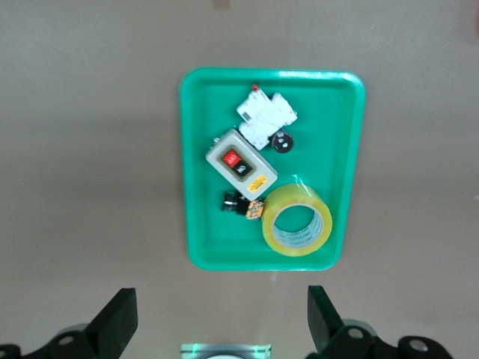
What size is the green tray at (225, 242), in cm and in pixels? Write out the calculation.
Physical size ≈ 33.1 cm
Edges: (268, 269), (272, 69)
Apparent size = √((272 - 268)² + (269 - 69)²) = 200 px
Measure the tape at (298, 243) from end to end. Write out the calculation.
Physical size ≈ 11.8 cm
Edges: (297, 184), (297, 256)
Apparent size = 256 - 184 = 72 px
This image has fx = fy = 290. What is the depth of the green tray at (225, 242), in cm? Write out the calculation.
Distance = focal length · physical size / apparent size = 290 · 33.1 / 200 = 48.0 cm
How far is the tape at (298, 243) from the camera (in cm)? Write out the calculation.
Distance = focal length · physical size / apparent size = 290 · 11.8 / 72 = 47.5 cm
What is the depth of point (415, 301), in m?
0.579
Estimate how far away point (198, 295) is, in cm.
56.4
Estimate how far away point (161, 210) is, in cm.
49.7
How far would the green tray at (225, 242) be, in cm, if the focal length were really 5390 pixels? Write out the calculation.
Distance = focal length · physical size / apparent size = 5390 · 33.1 / 200 = 892.0 cm
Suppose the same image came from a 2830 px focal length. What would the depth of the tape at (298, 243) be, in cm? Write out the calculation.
Distance = focal length · physical size / apparent size = 2830 · 11.8 / 72 = 463.8 cm
